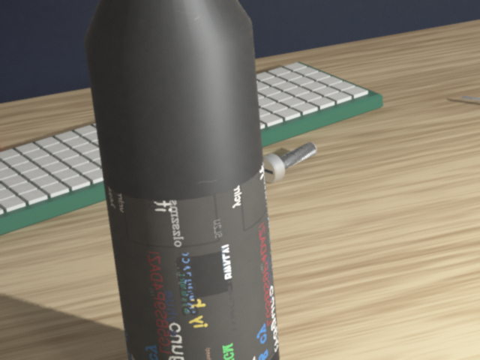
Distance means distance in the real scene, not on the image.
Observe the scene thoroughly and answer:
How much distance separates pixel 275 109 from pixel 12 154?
0.23 m

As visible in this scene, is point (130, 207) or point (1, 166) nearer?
point (130, 207)

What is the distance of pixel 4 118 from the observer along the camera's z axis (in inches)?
48.42

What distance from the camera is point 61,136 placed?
1.13m

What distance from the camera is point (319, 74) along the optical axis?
1.22 m

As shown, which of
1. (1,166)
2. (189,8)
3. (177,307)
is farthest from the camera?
(1,166)

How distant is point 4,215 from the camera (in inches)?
39.26

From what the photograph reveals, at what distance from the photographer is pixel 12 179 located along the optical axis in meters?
1.05

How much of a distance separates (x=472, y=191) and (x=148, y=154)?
1.358 feet

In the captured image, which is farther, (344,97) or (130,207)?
(344,97)

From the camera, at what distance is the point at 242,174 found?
26.48 inches

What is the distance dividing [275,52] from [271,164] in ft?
8.78

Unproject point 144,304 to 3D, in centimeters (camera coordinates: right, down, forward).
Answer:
(-5.2, 6.8, 69.8)

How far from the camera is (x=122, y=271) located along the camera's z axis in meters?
0.70

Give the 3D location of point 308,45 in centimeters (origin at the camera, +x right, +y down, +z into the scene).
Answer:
(19.8, -38.9, 371.4)

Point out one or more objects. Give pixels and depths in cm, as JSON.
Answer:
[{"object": "bolt", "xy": [286, 161], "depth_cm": 104.6}]

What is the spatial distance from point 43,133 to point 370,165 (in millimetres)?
318

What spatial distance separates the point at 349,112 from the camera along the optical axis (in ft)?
3.79
